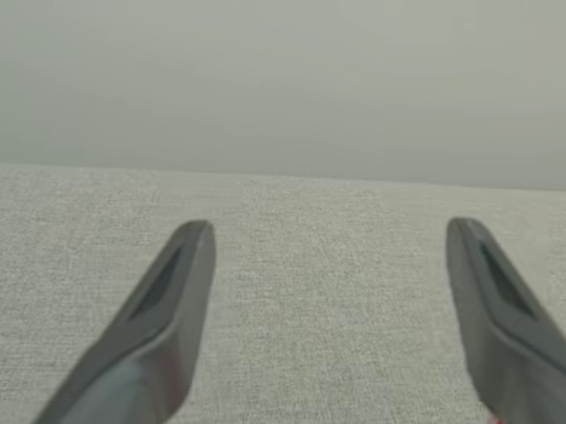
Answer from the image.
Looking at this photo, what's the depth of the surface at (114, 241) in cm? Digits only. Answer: 35.0
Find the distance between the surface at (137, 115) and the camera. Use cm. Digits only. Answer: 67.2
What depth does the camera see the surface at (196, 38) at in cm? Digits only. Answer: 62.4
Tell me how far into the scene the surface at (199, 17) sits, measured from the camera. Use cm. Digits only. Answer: 61.3
